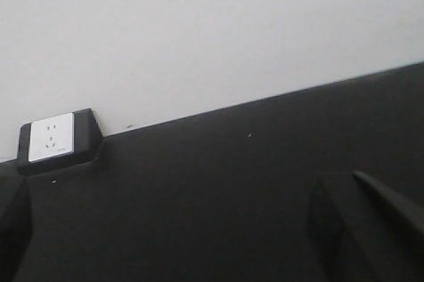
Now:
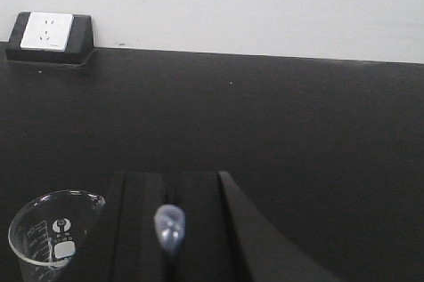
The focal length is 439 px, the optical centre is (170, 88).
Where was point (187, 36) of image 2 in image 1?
[191, 98]
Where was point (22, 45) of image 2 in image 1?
[31, 159]
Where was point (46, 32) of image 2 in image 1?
[51, 138]
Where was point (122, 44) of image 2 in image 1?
[130, 126]
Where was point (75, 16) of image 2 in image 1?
[75, 113]
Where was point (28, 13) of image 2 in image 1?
[29, 125]
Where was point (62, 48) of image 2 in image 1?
[71, 150]
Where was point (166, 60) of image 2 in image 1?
[177, 129]
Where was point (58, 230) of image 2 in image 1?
out of view
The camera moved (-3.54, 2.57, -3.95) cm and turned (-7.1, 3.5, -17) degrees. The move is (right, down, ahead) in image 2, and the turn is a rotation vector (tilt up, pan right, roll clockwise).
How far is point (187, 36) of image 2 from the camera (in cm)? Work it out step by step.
Same point in image 1: (191, 98)
Lens distortion: small
Without the rotation = (191, 98) rotated by (7.1, -3.5, 17) degrees = (169, 46)
Disparity in x = 169 - 187 = -18 px
Pixels from centre = 169 - 170 = -1 px
Depth = (focal length · move right - pixels from centre · move ahead) / disparity = (439 · (-3.54) - (-1) · (-3.95)) / (-18) = (-1554.06 - 3.95) / (-18) = -1558.01 / (-18) = 86.6 cm
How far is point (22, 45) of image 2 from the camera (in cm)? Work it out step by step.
Same point in image 1: (31, 159)
Lens distortion: small
Without the rotation = (31, 159) rotated by (7.1, -3.5, 17) degrees = (-5, 58)
Disparity in x = -5 - 22 = -27 px
Pixels from centre = -5 - 170 = -175 px
Depth = (focal length · move right - pixels from centre · move ahead) / disparity = (439 · (-3.54) - (-175) · (-3.95)) / (-27) = (-1554.06 - 691.25) / (-27) = -2245.31 / (-27) = 83.2 cm
